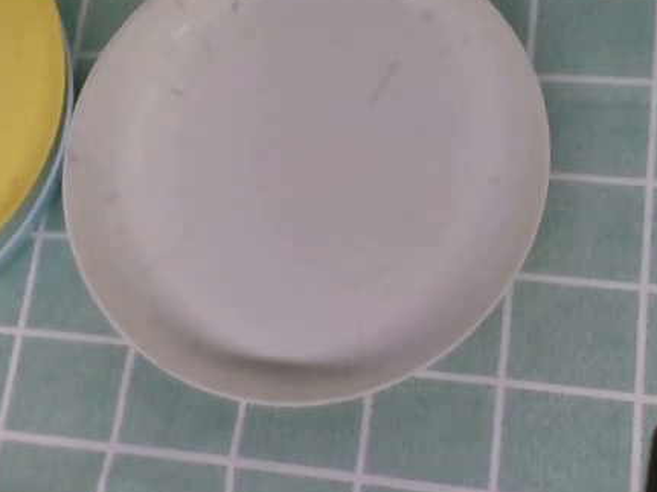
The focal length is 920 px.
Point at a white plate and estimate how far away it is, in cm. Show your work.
Pixel: (308, 160)
Opposite edges: (73, 127), (542, 210)
Size in the image = √((542 - 73)² + (210 - 127)²) = 476 px
Actual size ≈ 19.3 cm
Distance = focal length × actual size / size in the image = 920 × 19.3 / 476 = 37.3 cm
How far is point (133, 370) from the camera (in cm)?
37.1
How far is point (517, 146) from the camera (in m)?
0.360
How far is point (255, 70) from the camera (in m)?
0.392
